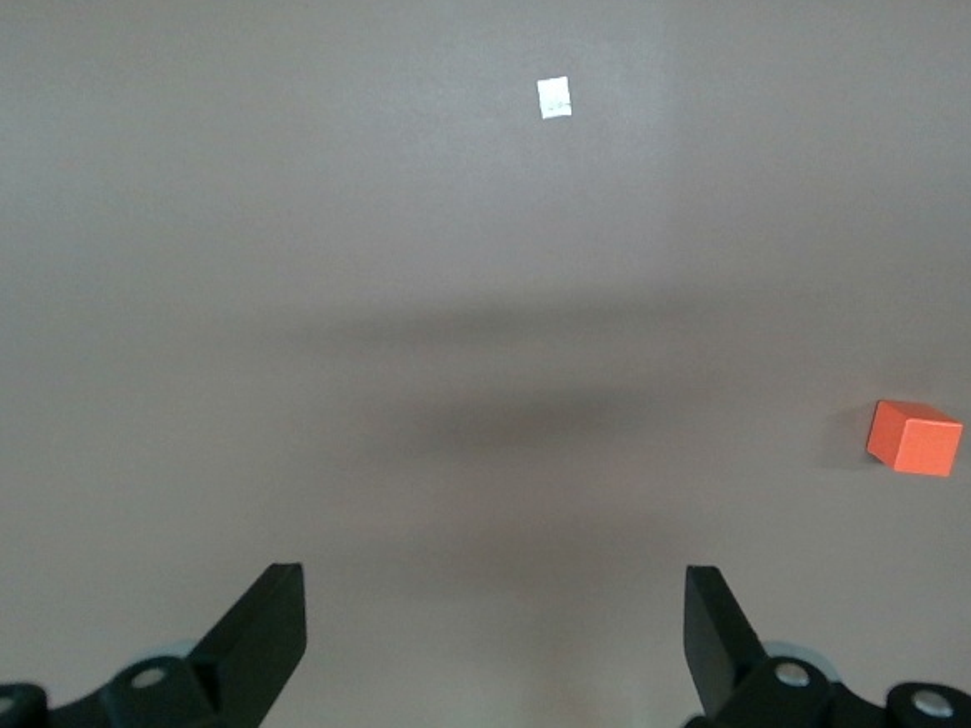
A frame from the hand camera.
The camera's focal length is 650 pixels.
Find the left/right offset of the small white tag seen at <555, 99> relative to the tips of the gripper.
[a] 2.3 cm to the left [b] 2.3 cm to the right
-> b
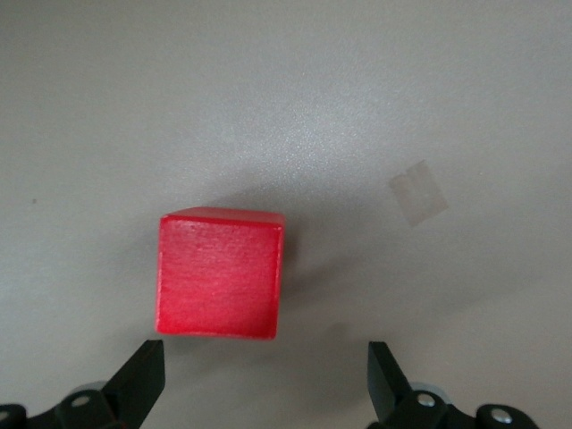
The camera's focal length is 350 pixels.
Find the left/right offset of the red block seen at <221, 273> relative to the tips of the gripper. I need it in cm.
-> 1.7 cm to the left
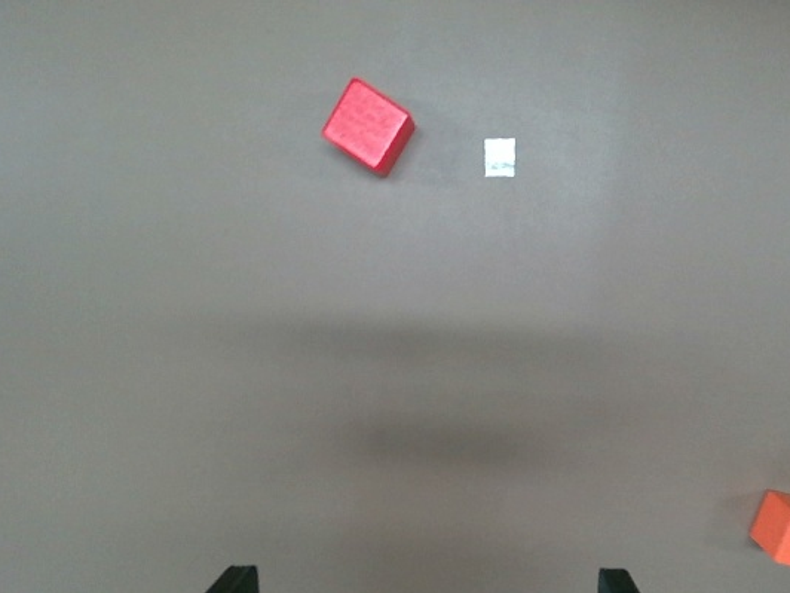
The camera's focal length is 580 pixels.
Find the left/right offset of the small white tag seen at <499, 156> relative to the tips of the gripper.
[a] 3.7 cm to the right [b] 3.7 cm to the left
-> a
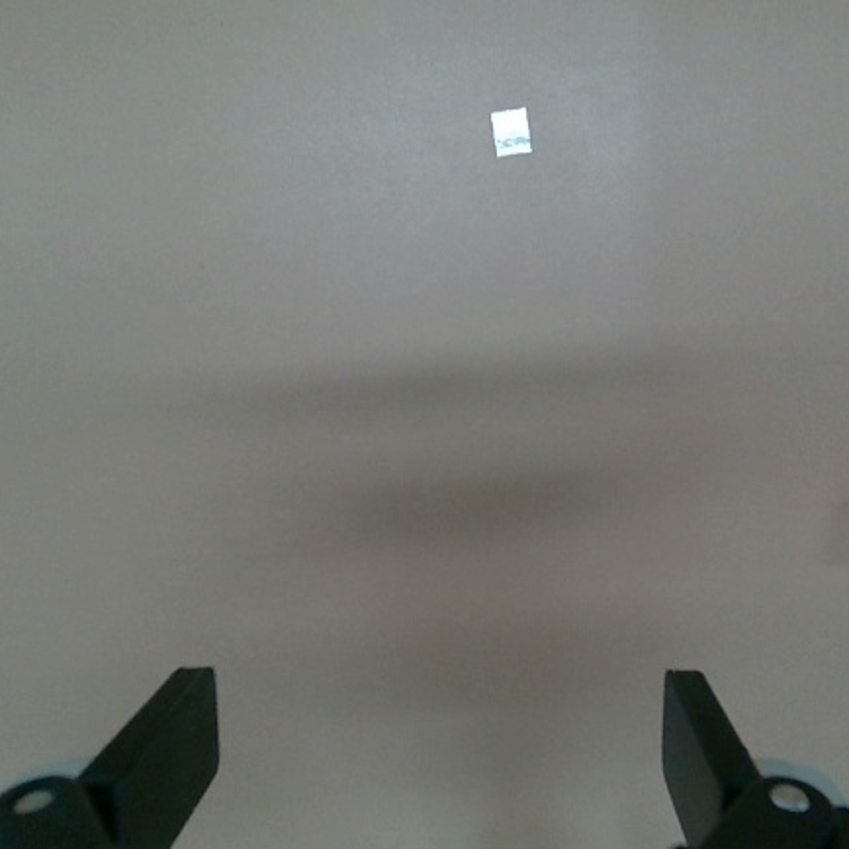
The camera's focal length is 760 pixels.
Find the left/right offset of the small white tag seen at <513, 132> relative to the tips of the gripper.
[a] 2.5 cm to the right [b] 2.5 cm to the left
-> a
